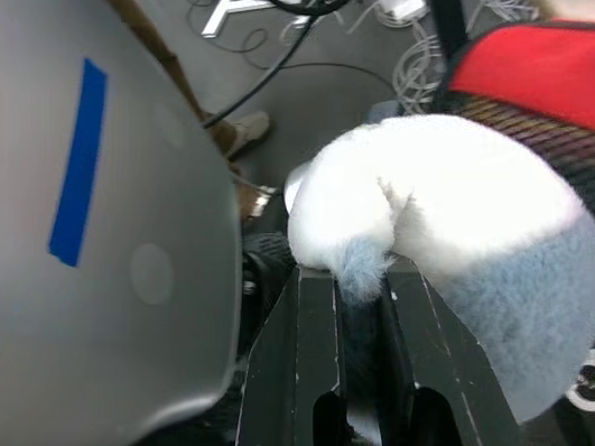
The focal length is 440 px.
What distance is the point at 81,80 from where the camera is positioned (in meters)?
0.161

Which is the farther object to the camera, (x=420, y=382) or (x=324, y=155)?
(x=324, y=155)

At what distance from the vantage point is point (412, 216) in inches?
3.86

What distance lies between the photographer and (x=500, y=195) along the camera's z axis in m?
0.100

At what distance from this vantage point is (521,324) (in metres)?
0.093

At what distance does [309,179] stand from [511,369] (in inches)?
2.36

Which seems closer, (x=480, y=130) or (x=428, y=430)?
(x=428, y=430)

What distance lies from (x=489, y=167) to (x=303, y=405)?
73 mm

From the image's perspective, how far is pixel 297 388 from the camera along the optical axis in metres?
0.062

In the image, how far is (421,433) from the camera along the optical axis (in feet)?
0.217

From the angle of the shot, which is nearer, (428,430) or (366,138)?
(428,430)

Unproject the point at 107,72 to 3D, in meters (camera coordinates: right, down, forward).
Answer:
(-0.076, -0.061, 0.176)

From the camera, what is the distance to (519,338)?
9.3 cm

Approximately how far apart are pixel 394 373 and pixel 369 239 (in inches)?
1.00

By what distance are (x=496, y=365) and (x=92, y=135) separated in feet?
0.480

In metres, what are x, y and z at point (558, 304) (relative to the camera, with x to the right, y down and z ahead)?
(0.056, 0.017, 0.094)

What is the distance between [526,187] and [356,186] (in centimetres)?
4.1

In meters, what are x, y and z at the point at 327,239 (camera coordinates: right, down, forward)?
(0.006, 0.003, 0.087)

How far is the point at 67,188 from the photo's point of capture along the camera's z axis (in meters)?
0.143

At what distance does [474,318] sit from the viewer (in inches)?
3.61

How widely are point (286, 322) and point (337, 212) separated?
2.6cm
